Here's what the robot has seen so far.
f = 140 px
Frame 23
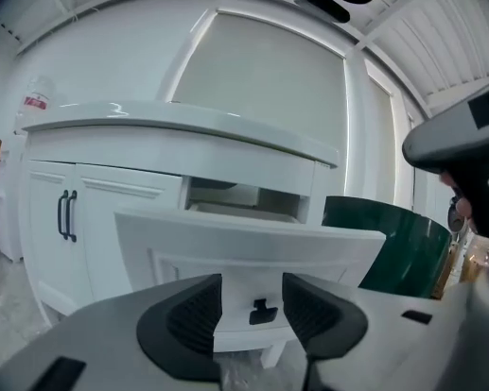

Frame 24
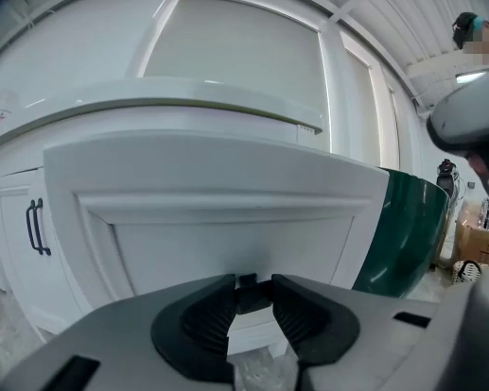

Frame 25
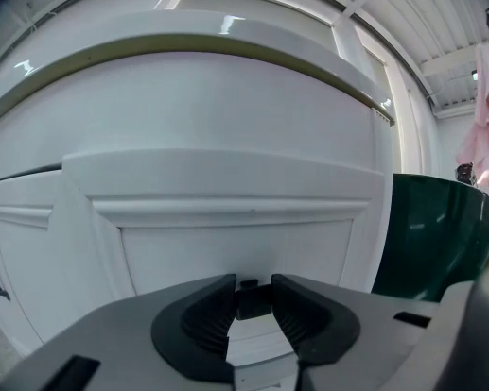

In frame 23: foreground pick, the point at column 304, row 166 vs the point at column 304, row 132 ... The point at column 304, row 166
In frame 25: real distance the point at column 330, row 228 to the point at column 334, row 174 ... 45 millimeters
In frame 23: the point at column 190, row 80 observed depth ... 893 millimeters
